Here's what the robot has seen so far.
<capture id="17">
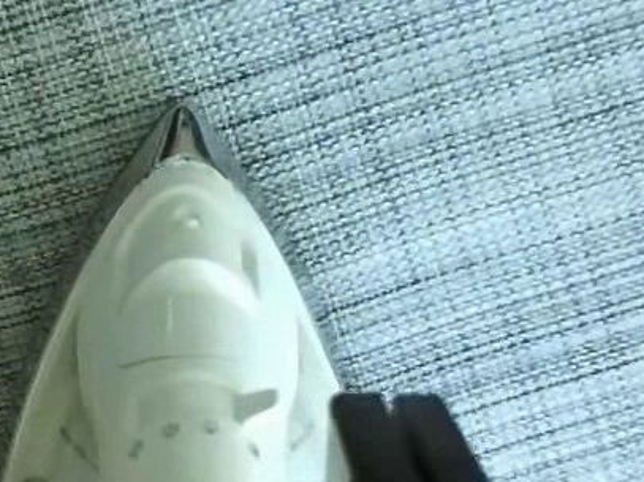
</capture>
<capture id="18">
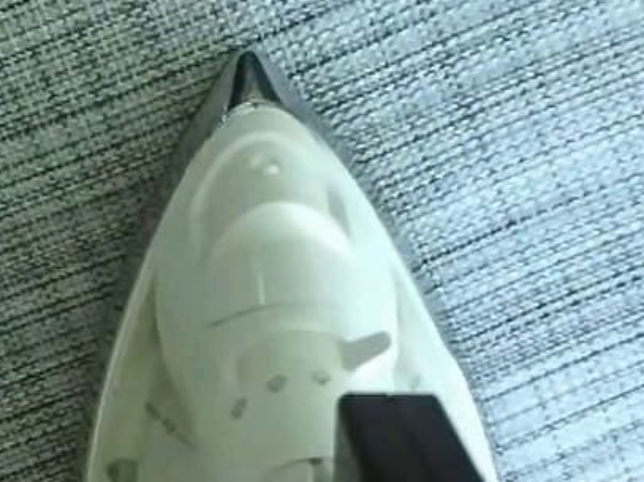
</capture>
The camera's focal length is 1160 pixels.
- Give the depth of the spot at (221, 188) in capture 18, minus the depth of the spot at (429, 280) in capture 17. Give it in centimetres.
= -7.6
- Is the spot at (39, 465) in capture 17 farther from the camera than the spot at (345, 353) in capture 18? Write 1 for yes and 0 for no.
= 1
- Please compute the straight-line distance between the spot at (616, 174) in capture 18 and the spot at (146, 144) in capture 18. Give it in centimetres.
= 12.3
